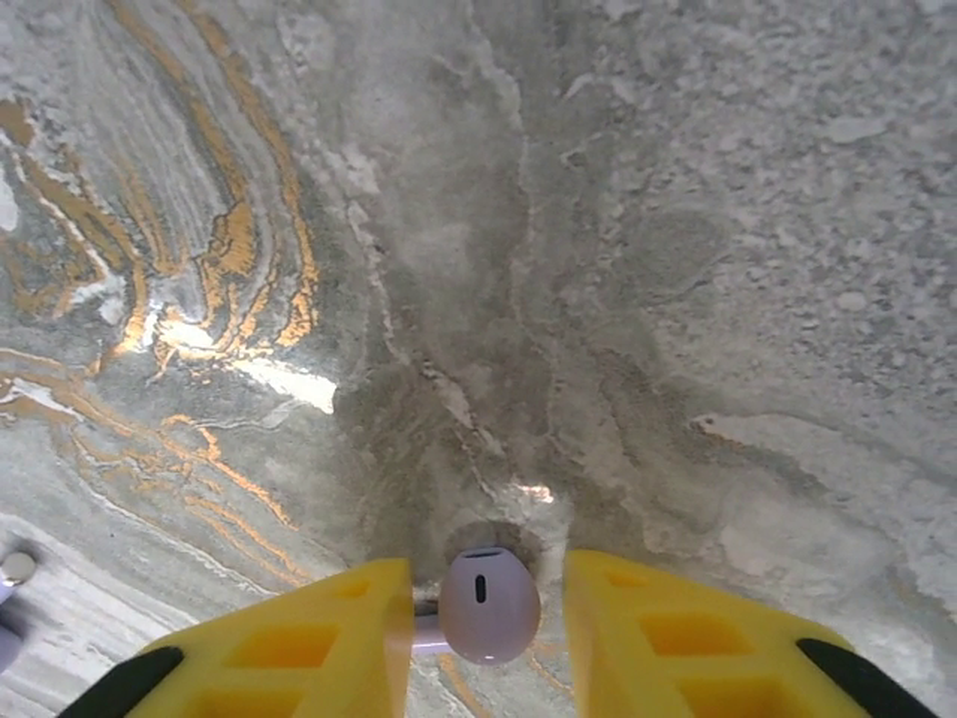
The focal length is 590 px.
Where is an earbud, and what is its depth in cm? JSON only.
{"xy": [489, 606], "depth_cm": 8.7}
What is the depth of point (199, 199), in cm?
7.6
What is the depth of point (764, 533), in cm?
8.7
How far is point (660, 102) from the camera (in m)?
0.066
